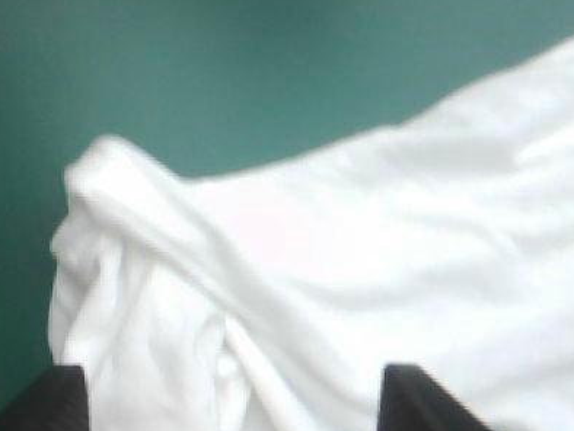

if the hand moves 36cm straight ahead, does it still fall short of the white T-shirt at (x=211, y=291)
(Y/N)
N.

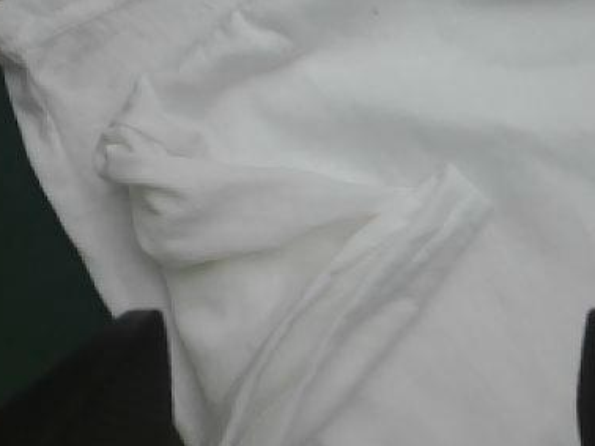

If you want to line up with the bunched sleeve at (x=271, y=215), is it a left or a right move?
Left.

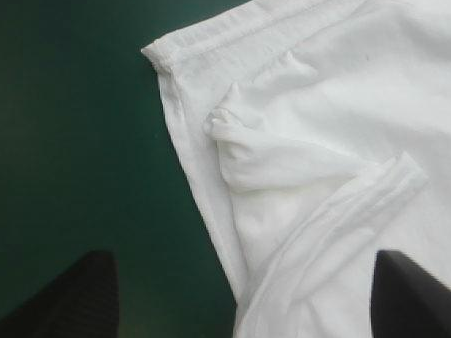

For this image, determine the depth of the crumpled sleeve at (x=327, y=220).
29cm.

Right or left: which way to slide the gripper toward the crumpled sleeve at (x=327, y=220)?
Right.

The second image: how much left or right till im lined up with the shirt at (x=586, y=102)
Right: 8cm.

